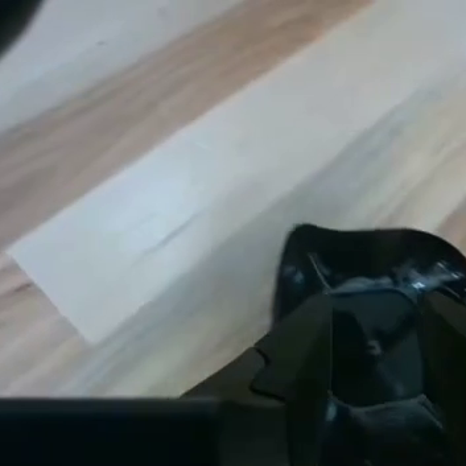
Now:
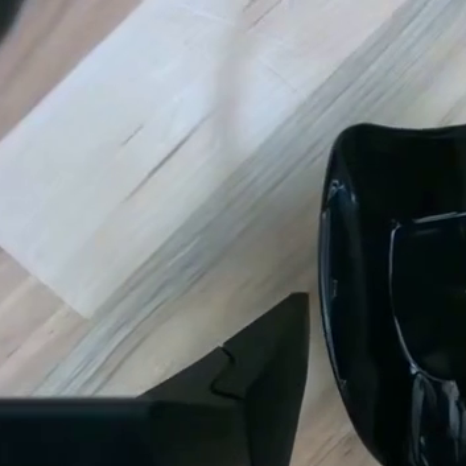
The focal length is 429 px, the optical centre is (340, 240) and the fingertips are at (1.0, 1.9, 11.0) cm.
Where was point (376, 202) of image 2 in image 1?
[315, 275]
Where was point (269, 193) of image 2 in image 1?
[238, 267]
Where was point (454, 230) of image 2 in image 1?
[364, 298]
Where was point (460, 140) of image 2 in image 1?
[369, 239]
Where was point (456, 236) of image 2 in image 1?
[361, 300]
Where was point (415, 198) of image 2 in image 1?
[341, 274]
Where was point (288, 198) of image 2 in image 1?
[250, 271]
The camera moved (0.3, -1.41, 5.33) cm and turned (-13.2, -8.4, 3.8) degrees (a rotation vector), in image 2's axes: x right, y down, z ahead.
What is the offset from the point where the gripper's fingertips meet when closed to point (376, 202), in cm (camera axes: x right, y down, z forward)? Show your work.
Match in image 1: (315, 275)
Lens distortion: small
Without the rotation = (315, 275) rotated by (13.2, 8.4, -3.8) degrees = (377, 175)
Disparity in y = 175 - 202 = -27 px
Pixels from centre = 175 - 240 = -65 px
Depth = (focal length · move down - pixels from centre · move ahead) / disparity = (429 · (-1.41) - (-65) · 5.33) / (-27) = (-604.89 - (-346.45)) / (-27) = -258.44 / (-27) = 9.6 cm
Right of the camera = (x - centre x) · depth / focal length = (376 - 340) · 9.6 / 429 = 0.8 cm
Down from the camera = (y - centre y) · depth / focal length = (202 - 240) · 9.6 / 429 = -0.9 cm
From the fingertips = (right, down, depth) - fingertips = (0.8, -0.9, 9.6) - (1.0, 1.9, 11.0) = (-0.2, -2.8, -1.4) cm
Between the fingers? no
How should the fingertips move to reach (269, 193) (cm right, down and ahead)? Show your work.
Match in image 1: (238, 267)
Lens distortion: small
Without the rotation = (238, 267) rotated by (13.2, 8.4, -3.8) degrees = (301, 172)
Disparity in x = 301 - 269 = 32 px
Pixels from centre = 301 - 340 = -39 px
Depth = (focal length · move right - pixels from centre · move ahead) / disparity = (429 · 0.3 - (-39) · 5.33) / 32 = (128.7 - (-207.87)) / 32 = 336.57 / 32 = 10.5 cm
Right of the camera = (x - centre x) · depth / focal length = (269 - 340) · 10.5 / 429 = -1.7 cm
Down from the camera = (y - centre y) · depth / focal length = (193 - 240) · 10.5 / 429 = -1.2 cm
From the fingertips = (right, down, depth) - fingertips = (-1.7, -1.2, 10.5) - (1.0, 1.9, 11.0) = (-2.7, -3.1, -0.5) cm
Between the fingers? no
